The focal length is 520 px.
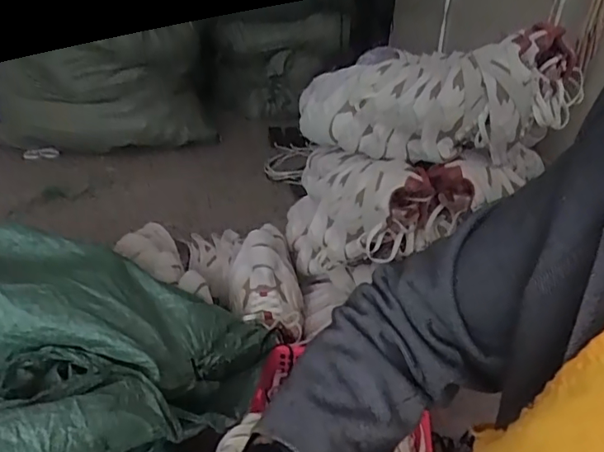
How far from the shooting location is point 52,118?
1028mm

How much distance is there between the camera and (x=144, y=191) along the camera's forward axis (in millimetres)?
1213

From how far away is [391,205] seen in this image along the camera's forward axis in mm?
782

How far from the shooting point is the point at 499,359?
0.331m

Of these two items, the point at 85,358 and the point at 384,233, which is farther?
the point at 384,233

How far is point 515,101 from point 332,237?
341 mm

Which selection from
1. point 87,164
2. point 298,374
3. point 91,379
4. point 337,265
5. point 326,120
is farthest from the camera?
point 87,164

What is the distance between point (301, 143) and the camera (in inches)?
50.09

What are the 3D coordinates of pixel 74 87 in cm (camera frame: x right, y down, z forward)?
(-40.8, -24.8, 93.0)

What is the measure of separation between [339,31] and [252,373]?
0.586 m

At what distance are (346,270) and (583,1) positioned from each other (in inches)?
21.40

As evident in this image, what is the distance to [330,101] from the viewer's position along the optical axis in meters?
0.721

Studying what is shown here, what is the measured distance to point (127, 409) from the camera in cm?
65.8

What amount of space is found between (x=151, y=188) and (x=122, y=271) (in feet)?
1.490

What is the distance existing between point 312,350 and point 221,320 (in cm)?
52.5

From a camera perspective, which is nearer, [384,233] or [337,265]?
[384,233]

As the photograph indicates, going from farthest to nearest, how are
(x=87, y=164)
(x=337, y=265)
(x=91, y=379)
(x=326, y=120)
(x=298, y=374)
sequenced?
(x=87, y=164) > (x=337, y=265) > (x=326, y=120) > (x=91, y=379) > (x=298, y=374)

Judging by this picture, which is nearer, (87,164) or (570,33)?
(570,33)

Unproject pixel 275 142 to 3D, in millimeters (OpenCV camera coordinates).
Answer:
(-64, -201, 1242)

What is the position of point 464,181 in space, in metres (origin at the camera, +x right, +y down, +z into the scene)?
(0.243, -0.066, 0.776)

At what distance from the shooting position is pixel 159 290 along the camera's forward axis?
0.807 metres

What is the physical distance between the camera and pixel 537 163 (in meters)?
0.830

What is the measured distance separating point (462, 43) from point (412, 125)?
458 millimetres
